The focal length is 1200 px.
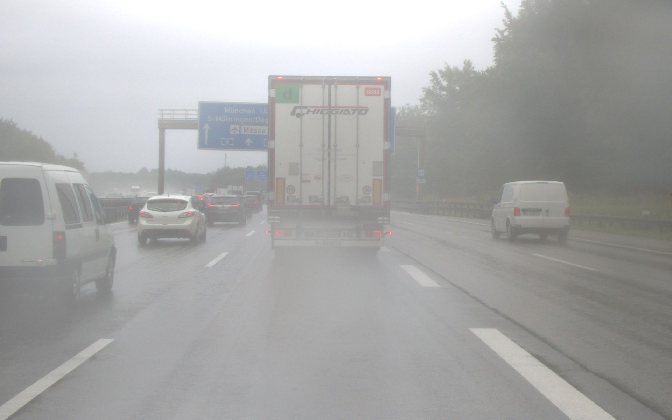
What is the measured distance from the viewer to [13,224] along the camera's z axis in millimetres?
14413

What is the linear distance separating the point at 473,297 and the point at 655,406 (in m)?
16.5

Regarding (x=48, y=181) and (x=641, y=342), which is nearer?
(x=641, y=342)

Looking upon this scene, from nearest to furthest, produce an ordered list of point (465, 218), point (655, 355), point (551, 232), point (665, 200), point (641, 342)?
1. point (655, 355)
2. point (641, 342)
3. point (465, 218)
4. point (551, 232)
5. point (665, 200)

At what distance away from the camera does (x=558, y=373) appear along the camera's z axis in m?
10.2

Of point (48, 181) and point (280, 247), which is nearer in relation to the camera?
point (48, 181)

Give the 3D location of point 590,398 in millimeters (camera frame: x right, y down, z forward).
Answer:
(1911, 1427, 8937)

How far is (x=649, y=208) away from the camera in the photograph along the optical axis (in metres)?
59.9

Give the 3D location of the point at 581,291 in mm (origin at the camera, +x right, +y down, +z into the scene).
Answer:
(7611, 2618, 36790)

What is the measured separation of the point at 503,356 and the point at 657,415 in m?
3.13

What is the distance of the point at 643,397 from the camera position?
9017 mm

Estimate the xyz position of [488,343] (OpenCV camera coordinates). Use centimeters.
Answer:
(155, 137, 1202)

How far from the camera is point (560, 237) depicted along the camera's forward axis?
36942 millimetres

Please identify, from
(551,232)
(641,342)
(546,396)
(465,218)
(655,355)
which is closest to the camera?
(546,396)

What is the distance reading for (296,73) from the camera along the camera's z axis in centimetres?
2508

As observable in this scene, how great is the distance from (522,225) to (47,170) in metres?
24.4

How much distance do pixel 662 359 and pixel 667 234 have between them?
38.3m

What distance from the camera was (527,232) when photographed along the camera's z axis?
3730 cm

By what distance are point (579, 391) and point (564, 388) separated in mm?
127

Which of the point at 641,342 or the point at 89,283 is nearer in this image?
the point at 641,342

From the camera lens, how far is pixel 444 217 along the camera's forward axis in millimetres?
25099

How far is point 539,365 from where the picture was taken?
35.1 ft

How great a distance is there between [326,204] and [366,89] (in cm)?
256
